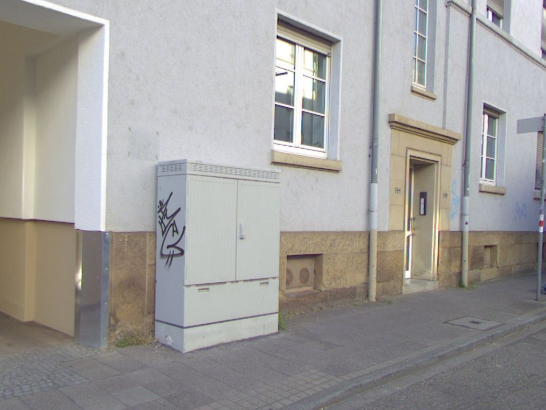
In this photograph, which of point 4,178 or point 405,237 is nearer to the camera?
point 4,178

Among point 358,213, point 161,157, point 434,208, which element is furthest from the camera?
point 434,208

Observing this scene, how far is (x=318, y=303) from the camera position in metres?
7.47

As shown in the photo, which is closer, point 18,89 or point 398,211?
point 18,89

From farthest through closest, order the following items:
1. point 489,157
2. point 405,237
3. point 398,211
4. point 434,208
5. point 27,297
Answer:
point 489,157
point 405,237
point 434,208
point 398,211
point 27,297

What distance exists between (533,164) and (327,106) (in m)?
8.64

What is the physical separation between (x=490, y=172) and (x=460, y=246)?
3008 mm

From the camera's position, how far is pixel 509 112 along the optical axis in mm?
12969

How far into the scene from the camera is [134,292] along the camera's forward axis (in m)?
5.20

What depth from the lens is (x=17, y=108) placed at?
6118 millimetres

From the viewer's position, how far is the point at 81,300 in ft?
16.5

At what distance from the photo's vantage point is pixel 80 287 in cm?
510

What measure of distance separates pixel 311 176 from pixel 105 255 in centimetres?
340

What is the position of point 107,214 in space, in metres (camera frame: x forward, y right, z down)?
(5.03, -1.63, 0.09)

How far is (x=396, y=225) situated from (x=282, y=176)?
3005 millimetres

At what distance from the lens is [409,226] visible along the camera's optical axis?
10854 millimetres

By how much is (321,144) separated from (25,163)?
4093 mm

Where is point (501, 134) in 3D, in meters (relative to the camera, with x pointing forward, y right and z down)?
(13.07, 5.44, -1.62)

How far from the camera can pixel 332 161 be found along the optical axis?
762 cm

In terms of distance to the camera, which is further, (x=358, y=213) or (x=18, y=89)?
(x=358, y=213)

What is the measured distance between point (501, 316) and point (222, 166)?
190 inches

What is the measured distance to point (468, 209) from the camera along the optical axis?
436 inches

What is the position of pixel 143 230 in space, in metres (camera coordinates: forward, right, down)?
(5.29, -1.34, 0.25)
